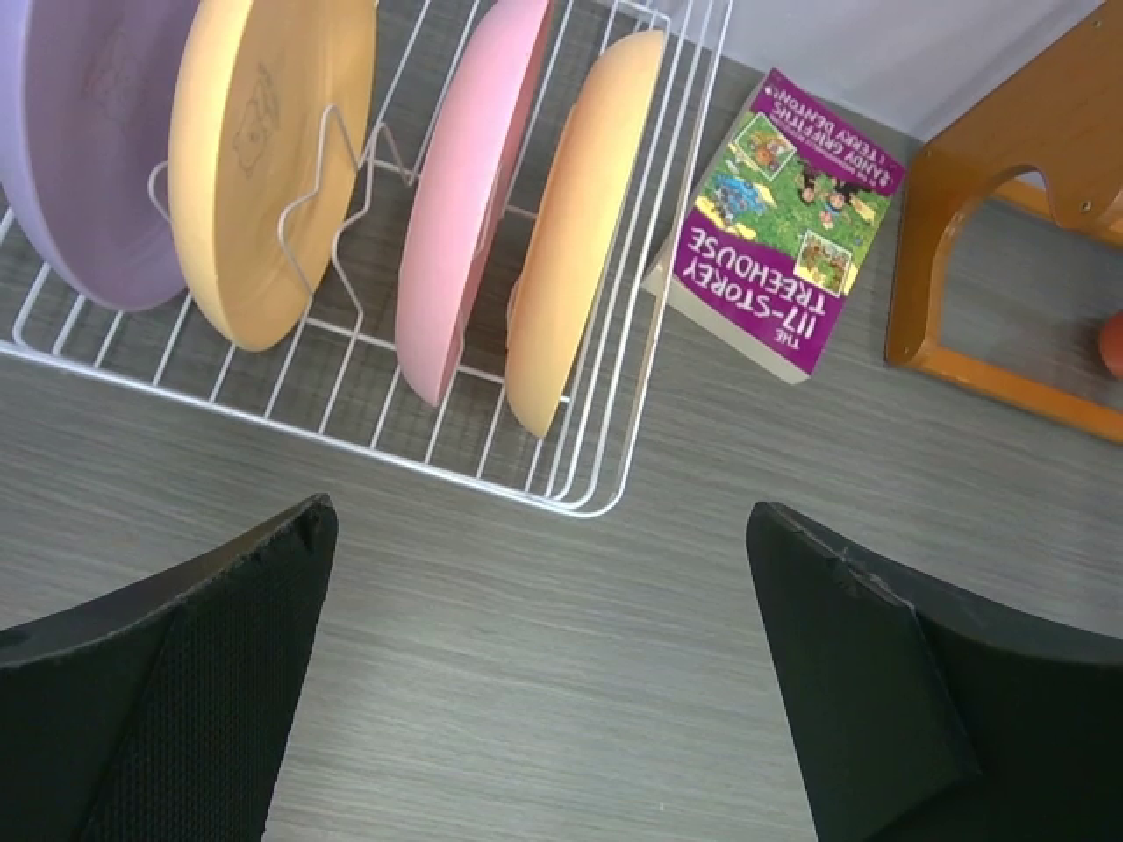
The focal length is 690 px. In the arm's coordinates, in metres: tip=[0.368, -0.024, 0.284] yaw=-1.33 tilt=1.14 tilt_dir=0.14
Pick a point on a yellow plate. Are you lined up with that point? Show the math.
Yellow plate: pixel (590, 174)
Going straight down, the gripper lands at: (446, 566)
Error right in the image ≈ 0.030 m
Error up in the image ≈ 0.133 m
Image right, in the arm's axes = (cos(yaw), sin(yaw)) = (cos(-1.33), sin(-1.33)) = (0.238, -0.971)
Image up, in the arm's axes = (-sin(yaw), cos(yaw)) = (0.971, 0.238)
Move = error right · image right + error up · image up = 0.030 · (0.238, -0.971) + 0.133 · (0.971, 0.238) = (0.136, 0.003) m
New position = tip + move = (0.368, -0.024) + (0.136, 0.003) = (0.504, -0.021) m
Distance to move = √(0.136² + 0.003²) = 0.136 m
Lined up (within 0.02 m)? 0.136 ≥ 0.02, so no
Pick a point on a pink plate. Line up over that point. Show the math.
Pink plate: pixel (481, 123)
Going straight down, the gripper lands at: (446, 566)
Error right in the image ≈ -0.010 m (measured parallel to the ground, though from here the point appears right of the landing spot)
Error up in the image ≈ 0.143 m
Image right, in the arm's axes = (cos(yaw), sin(yaw)) = (cos(-1.33), sin(-1.33)) = (0.238, -0.971)
Image up, in the arm's axes = (-sin(yaw), cos(yaw)) = (0.971, 0.238)
Move = error right · image right + error up · image up = -0.010 · (0.238, -0.971) + 0.143 · (0.971, 0.238) = (0.136, 0.044) m
New position = tip + move = (0.368, -0.024) + (0.136, 0.044) = (0.504, 0.020) m
Distance to move = √(0.136² + 0.044²) = 0.143 m
Already lined up (within 0.02 m)? 0.143 ≥ 0.02, so no
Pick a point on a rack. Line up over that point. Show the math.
Rack: pixel (329, 386)
Going straight down, the gripper lands at: (446, 566)
Error right in the image ≈ -0.073 m
Error up in the image ≈ 0.101 m
Image right, in the arm's axes = (cos(yaw), sin(yaw)) = (cos(-1.33), sin(-1.33)) = (0.238, -0.971)
Image up, in the arm's axes = (-sin(yaw), cos(yaw)) = (0.971, 0.238)
Move = error right · image right + error up · image up = -0.073 · (0.238, -0.971) + 0.101 · (0.971, 0.238) = (0.081, 0.095) m
New position = tip + move = (0.368, -0.024) + (0.081, 0.095) = (0.449, 0.071) m
Distance to move = √(0.081² + 0.095²) = 0.125 m
Already lined up (within 0.02 m)? 0.125 ≥ 0.02, so no
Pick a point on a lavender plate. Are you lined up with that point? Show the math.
Lavender plate: pixel (88, 65)
Going straight down, the gripper lands at: (446, 566)
Error right in the image ≈ -0.151 m
Error up in the image ≈ 0.170 m
Image right, in the arm's axes = (cos(yaw), sin(yaw)) = (cos(-1.33), sin(-1.33)) = (0.238, -0.971)
Image up, in the arm's axes = (-sin(yaw), cos(yaw)) = (0.971, 0.238)
Move = error right · image right + error up · image up = -0.151 · (0.238, -0.971) + 0.170 · (0.971, 0.238) = (0.129, 0.187) m
New position = tip + move = (0.368, -0.024) + (0.129, 0.187) = (0.497, 0.163) m
Distance to move = √(0.129² + 0.187²) = 0.227 m
Lined up (within 0.02 m)? 0.227 ≥ 0.02, so no
